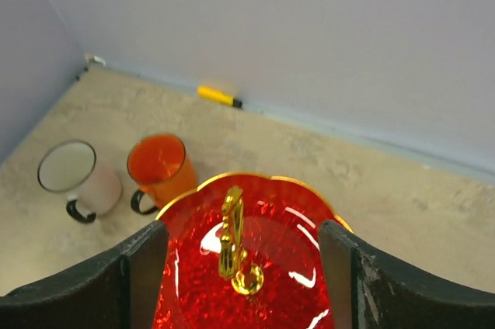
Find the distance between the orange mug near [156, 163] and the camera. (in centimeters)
Roughly 53.5 cm from the viewpoint.
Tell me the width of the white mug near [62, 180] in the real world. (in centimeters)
I'd estimate 6.9 cm.
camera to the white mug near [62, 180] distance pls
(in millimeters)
Looks like 520 mm.
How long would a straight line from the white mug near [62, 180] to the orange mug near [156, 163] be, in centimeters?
approx 14.6 cm
